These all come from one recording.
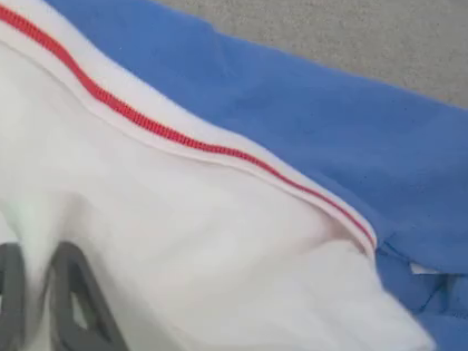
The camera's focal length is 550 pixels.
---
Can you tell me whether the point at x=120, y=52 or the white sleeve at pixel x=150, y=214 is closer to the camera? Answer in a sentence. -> Measured from the camera, the closer of the point at x=120, y=52 and the white sleeve at pixel x=150, y=214 is the white sleeve at pixel x=150, y=214.
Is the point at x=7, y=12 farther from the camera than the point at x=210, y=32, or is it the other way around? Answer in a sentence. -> Of the point at x=7, y=12 and the point at x=210, y=32, the one farther from the camera is the point at x=210, y=32.
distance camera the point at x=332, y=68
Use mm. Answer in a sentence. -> From where the picture was taken, the point at x=332, y=68 is about 243 millimeters away.
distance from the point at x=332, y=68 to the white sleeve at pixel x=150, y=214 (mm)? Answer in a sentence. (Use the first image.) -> The 3D distance between the point at x=332, y=68 and the white sleeve at pixel x=150, y=214 comes to 122 millimeters.
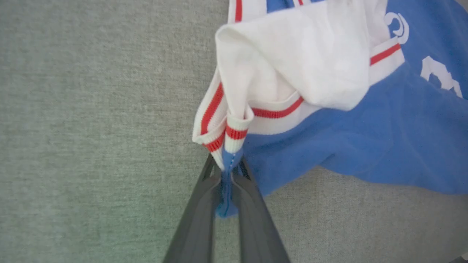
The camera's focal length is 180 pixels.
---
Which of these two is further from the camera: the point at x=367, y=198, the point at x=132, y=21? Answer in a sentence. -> Comparing how far the point at x=367, y=198 and the point at x=132, y=21 are from the camera, the farther is the point at x=367, y=198.
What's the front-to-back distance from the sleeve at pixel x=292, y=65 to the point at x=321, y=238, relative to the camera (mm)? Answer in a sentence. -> Behind the sleeve at pixel x=292, y=65, at a greater camera distance, sits the point at x=321, y=238, by 34 millimeters.
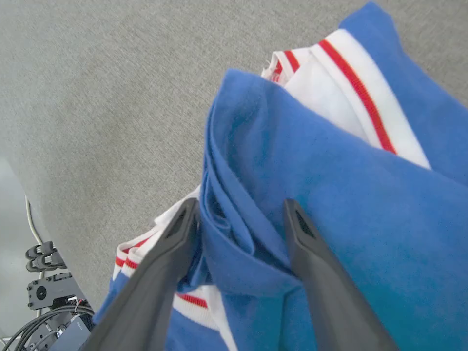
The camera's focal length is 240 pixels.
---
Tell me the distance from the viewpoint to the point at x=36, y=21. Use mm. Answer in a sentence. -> The point at x=36, y=21 has a depth from the camera of 225 millimeters.
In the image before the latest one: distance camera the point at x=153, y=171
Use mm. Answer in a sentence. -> The image puts the point at x=153, y=171 at a depth of 96 millimeters.
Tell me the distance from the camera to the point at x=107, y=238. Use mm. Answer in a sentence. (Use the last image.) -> The camera sees the point at x=107, y=238 at a depth of 168 millimeters.
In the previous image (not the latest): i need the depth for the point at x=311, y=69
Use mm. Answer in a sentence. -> Judging by eye, the point at x=311, y=69 is 96 millimeters from the camera.
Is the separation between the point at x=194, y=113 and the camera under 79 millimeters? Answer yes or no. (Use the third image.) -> no
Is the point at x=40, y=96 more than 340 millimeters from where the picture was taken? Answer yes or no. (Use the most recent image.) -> no
